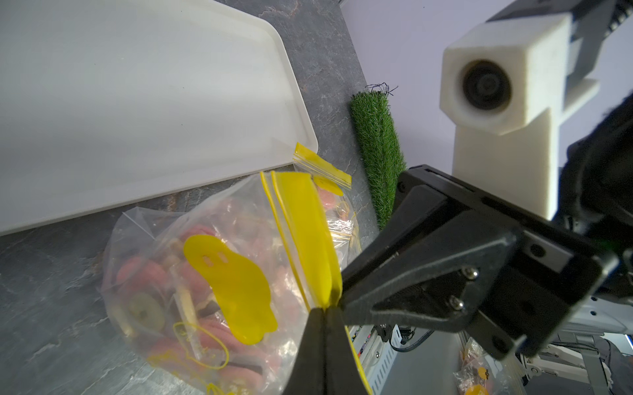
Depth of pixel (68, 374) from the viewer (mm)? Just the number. 160
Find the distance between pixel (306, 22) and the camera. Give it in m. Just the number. 0.495
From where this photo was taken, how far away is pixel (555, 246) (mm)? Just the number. 89
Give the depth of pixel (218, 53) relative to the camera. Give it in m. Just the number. 0.306
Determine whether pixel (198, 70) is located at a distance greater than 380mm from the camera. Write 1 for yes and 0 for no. 0
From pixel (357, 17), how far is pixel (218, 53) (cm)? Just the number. 55.3
